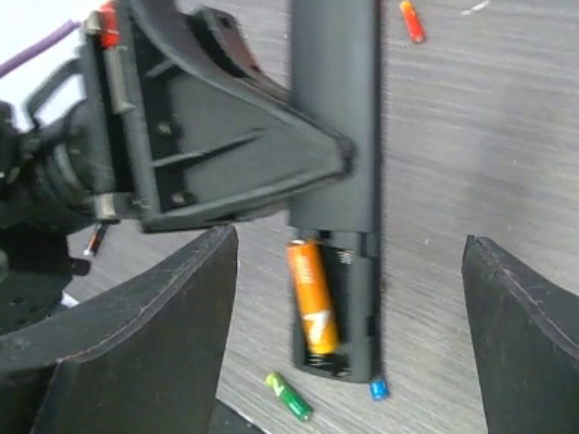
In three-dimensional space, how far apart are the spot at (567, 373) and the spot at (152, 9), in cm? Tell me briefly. The distance from the spot at (567, 373) to the spot at (152, 9) is 21.3 centimeters.
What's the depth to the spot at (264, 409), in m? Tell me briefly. Relative to the camera, the spot at (264, 409) sits at a depth of 0.448 meters.
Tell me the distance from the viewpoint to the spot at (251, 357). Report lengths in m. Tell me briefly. The spot at (251, 357) lies at roughly 0.468 meters from the camera.
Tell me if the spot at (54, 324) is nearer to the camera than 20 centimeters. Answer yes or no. yes
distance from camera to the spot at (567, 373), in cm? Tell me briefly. From the lens, the spot at (567, 373) is about 7.5 centimeters away.
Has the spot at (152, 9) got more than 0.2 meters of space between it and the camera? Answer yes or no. yes
